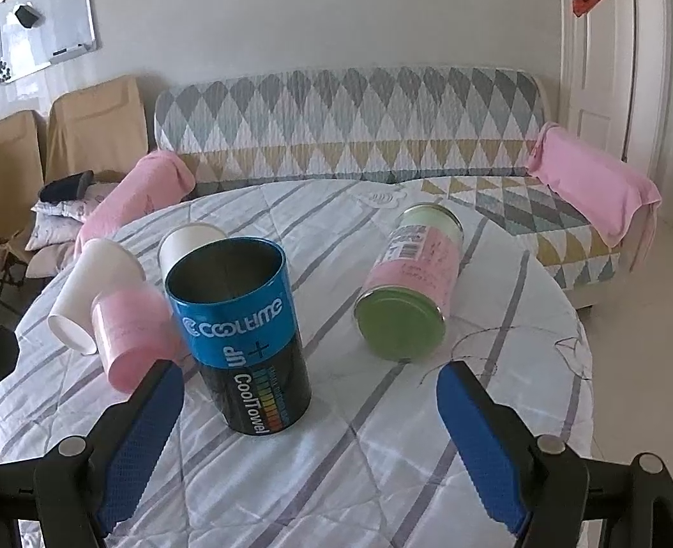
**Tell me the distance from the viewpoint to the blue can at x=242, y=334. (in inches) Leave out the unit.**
7.2

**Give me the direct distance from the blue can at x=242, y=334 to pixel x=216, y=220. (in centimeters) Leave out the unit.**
32.5

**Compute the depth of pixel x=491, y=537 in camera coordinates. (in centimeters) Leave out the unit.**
16.3

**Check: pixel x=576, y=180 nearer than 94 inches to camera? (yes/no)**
Yes

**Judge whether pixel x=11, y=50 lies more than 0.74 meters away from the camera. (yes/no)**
Yes

